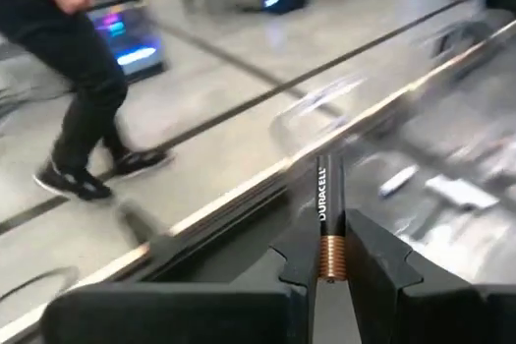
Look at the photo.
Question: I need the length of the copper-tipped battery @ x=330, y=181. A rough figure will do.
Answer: It comes to about 4 cm.

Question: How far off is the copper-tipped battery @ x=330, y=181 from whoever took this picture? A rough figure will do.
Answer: Depth: 10 cm.

